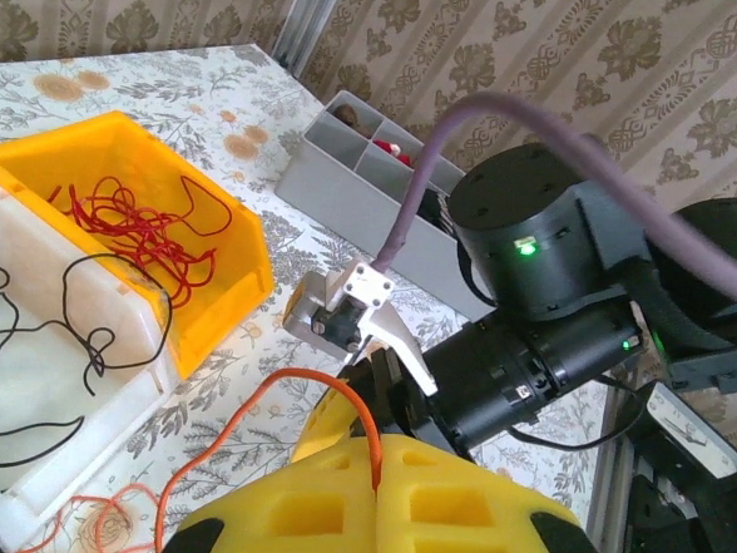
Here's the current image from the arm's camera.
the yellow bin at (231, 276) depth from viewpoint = 40.4 centimeters.
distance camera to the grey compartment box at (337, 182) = 50.3 centimeters.
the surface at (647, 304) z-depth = 20.3 centimeters.
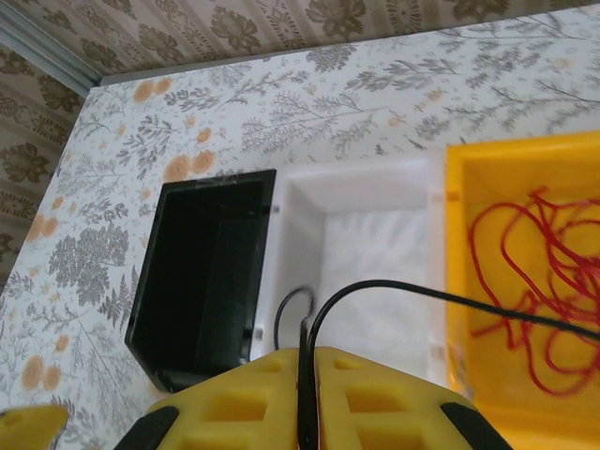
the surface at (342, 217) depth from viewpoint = 32.8 centimeters.
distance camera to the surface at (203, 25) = 46.8 centimeters.
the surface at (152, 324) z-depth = 30.4 centimeters.
